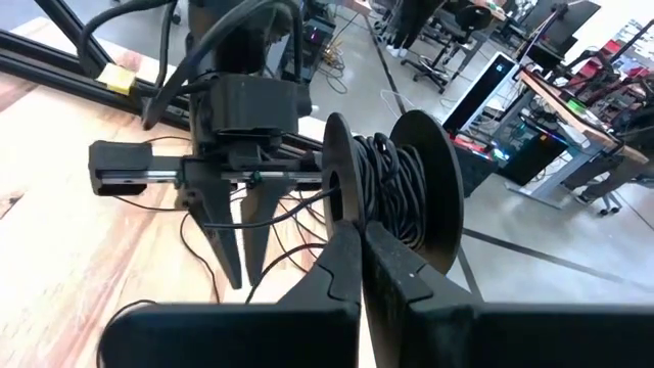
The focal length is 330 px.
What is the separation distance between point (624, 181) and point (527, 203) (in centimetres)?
97.2

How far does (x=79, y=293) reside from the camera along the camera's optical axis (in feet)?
1.046

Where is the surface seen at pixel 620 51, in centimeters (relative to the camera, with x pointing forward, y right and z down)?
(311.0, 280.0, -124.3)

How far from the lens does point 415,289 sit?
0.062 meters

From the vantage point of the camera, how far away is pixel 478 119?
13.071ft

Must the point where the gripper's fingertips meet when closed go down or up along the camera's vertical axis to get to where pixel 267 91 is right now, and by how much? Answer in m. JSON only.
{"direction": "up", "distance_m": 0.074}

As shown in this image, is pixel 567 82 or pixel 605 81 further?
pixel 567 82

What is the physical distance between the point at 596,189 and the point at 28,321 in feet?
13.846

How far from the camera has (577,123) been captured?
258.0cm

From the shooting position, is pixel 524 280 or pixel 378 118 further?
pixel 378 118

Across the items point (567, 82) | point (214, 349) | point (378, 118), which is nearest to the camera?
point (214, 349)

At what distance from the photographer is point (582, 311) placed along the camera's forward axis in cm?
3.4

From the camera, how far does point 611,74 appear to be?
10.226 ft

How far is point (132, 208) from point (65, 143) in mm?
133

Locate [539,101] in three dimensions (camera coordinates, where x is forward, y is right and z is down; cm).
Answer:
(334.5, 217.6, -82.6)

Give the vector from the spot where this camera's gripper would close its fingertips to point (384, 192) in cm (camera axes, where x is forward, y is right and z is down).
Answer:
(1.4, 1.1, -1.5)

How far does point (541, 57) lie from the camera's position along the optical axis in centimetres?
346.6

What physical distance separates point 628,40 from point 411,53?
88.59 inches

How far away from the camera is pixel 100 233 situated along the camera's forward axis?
1.208 feet

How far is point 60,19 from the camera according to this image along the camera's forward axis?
427mm

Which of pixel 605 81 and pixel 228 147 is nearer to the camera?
pixel 228 147

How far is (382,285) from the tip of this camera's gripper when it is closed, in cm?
3.6

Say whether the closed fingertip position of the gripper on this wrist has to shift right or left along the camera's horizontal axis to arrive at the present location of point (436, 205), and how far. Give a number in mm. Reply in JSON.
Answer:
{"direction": "right", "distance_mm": 32}

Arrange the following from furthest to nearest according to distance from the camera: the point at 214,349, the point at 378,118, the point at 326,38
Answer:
the point at 378,118
the point at 326,38
the point at 214,349

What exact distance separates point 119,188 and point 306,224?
12.11 inches

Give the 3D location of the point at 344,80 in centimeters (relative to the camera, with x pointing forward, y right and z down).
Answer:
(319.5, 18.2, -99.1)

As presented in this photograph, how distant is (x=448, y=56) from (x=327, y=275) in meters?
5.131
